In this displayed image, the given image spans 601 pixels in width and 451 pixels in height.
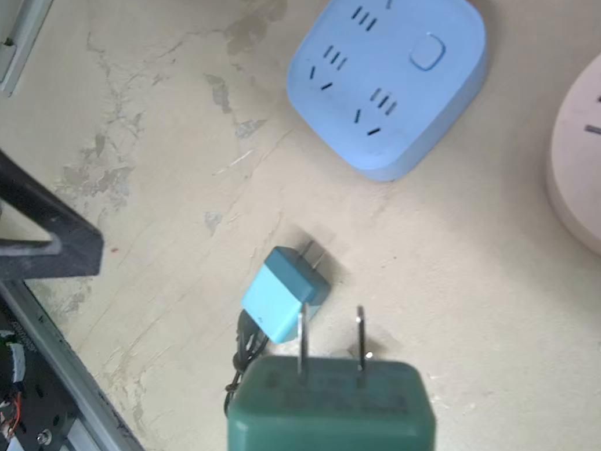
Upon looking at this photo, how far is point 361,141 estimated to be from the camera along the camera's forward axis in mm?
226

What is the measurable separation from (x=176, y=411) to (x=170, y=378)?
0.080ft

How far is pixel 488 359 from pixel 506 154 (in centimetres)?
10.7

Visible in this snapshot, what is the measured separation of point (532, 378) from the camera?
19.4 cm

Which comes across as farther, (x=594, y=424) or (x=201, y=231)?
(x=201, y=231)

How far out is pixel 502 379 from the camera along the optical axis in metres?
0.200

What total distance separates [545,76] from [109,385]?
1.260ft

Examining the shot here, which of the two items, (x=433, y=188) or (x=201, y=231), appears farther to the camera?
(x=201, y=231)

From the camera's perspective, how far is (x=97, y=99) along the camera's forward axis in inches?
15.62

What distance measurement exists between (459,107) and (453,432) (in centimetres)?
17.2

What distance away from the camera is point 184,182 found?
33.0 cm

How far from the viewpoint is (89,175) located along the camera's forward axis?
389mm

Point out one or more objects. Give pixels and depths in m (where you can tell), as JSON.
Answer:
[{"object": "square blue plastic power strip", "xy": [385, 68], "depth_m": 0.225}, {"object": "boxy mint green plastic plug", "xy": [328, 418]}]

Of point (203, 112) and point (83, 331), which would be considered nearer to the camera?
point (203, 112)

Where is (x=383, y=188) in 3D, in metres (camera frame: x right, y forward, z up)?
(0.053, 0.248, 0.021)

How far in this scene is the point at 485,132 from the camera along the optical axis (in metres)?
0.224

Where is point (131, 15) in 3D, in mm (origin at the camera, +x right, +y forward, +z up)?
(-151, 387, 174)

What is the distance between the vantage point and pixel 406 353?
0.227m
